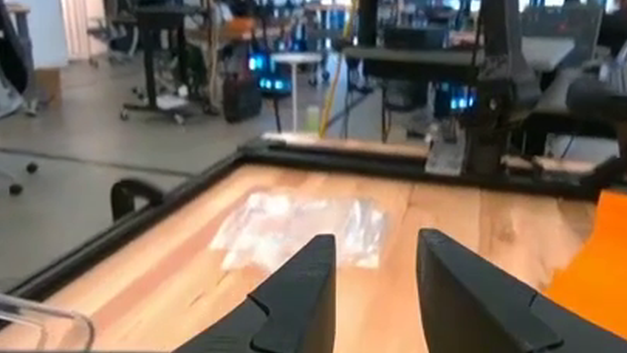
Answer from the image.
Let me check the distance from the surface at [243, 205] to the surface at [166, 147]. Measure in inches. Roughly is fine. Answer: 128
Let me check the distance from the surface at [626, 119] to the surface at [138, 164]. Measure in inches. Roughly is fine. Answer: 127
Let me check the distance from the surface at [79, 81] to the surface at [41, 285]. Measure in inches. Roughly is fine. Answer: 214
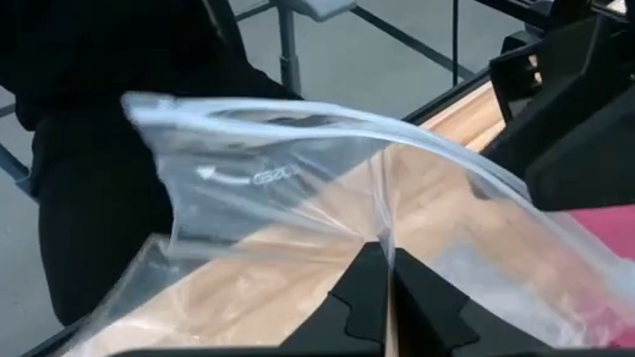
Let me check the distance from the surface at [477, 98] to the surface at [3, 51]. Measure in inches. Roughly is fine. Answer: 29
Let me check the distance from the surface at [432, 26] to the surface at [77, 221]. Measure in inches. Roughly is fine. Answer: 73
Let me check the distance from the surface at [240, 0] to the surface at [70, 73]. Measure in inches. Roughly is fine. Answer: 70
